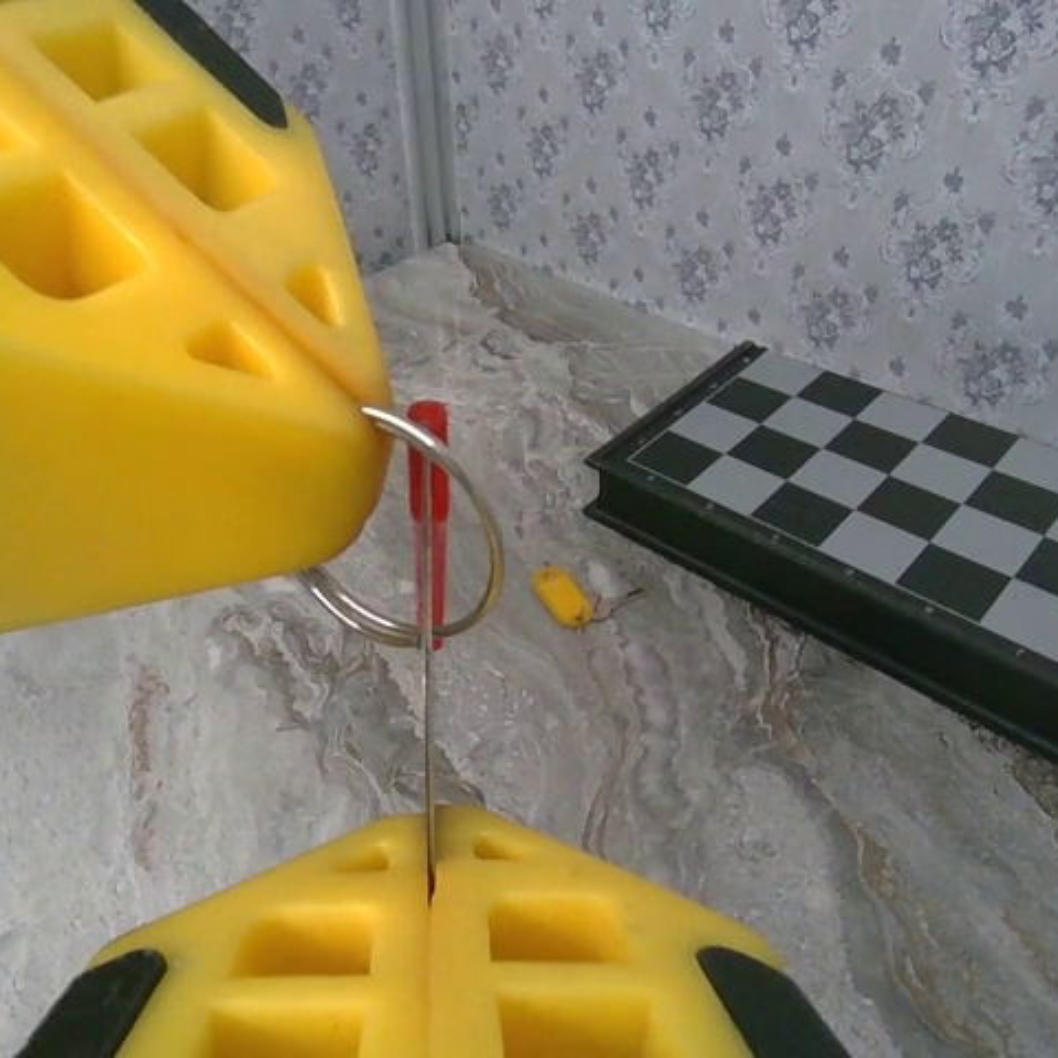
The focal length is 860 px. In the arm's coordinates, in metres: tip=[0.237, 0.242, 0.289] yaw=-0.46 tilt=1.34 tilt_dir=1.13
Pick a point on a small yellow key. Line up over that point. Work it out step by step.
Small yellow key: pixel (567, 591)
Going straight down, the gripper lands: below the image
Error right in the image ≈ 0.061 m
Error up in the image ≈ 0.308 m
Image right, in the arm's axes = (cos(yaw), sin(yaw)) = (cos(-0.46), sin(-0.46)) = (0.896, -0.444)
Image up, in the arm's axes = (-sin(yaw), cos(yaw)) = (0.444, 0.896)
Move = error right × image right + error up × image up = 0.061 × (0.896, -0.444) + 0.308 × (0.444, 0.896) = (0.191, 0.249) m
Goal = tip + move = (0.237, 0.242) + (0.191, 0.249) = (0.428, 0.491) m
Length of the move = √(0.191² + 0.249²) = 0.314 m
Lined up to begin with (within 0.02 m)? 0.314 ≥ 0.02, so no
